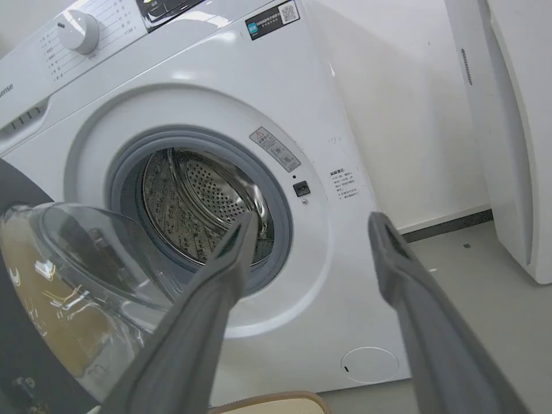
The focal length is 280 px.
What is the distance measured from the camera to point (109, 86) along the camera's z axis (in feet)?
1.45

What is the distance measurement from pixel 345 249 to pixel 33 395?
1.257ft

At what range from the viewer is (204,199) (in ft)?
2.92

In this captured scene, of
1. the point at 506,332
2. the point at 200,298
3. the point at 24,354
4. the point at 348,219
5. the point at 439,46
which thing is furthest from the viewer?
the point at 439,46

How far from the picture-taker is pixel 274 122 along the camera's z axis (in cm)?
39.9

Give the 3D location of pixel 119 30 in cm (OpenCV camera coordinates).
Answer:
(-21.7, -24.6, 40.7)

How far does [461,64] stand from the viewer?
0.59 meters

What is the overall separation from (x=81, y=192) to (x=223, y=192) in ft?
1.24

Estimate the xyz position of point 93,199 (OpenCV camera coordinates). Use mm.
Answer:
(-334, -14, 551)

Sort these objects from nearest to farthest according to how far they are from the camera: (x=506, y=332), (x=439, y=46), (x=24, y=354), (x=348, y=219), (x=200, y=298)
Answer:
1. (x=200, y=298)
2. (x=24, y=354)
3. (x=348, y=219)
4. (x=506, y=332)
5. (x=439, y=46)

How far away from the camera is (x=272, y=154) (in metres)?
0.43

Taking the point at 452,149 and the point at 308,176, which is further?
the point at 452,149

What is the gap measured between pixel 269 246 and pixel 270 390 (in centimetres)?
36.8

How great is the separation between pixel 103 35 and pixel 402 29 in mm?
718

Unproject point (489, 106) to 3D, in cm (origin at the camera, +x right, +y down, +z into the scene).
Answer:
(44.0, -20.9, 53.3)

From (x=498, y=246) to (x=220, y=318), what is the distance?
0.97 m

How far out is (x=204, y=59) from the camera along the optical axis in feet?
1.27

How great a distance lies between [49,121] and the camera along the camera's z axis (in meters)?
0.49

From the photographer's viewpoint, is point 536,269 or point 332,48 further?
point 332,48

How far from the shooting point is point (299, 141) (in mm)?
399

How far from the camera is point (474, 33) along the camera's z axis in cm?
47.5

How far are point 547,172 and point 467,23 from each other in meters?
0.32

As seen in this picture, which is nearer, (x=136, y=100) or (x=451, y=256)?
(x=136, y=100)
